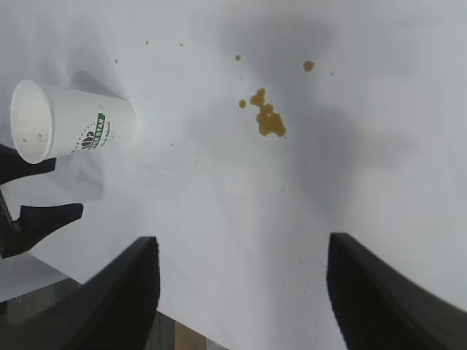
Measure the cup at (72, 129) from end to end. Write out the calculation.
Actual size ≈ 11.6 cm
Edge pixels: (11, 118), (124, 140)
Apparent size = √((124 − 11)² + (140 − 118)²) = 115 px
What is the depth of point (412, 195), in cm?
28.5
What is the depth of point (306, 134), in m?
0.330
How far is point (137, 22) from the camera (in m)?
0.444
